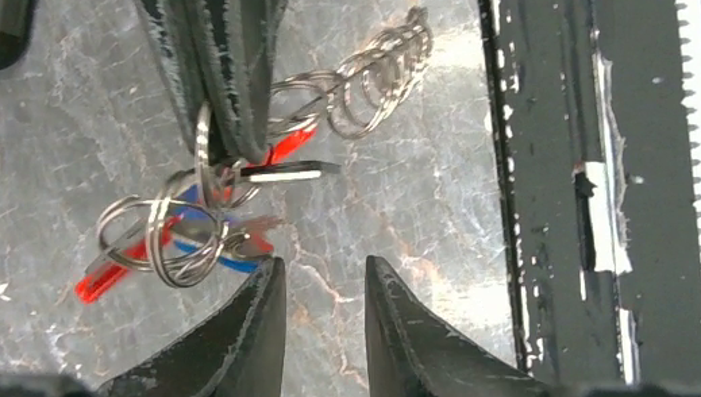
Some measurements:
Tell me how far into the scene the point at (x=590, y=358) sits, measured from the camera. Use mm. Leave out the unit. 379
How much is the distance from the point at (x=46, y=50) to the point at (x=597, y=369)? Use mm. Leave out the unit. 410
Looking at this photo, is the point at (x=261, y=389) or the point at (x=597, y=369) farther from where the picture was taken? point at (x=597, y=369)
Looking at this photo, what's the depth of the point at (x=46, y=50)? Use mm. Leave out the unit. 369
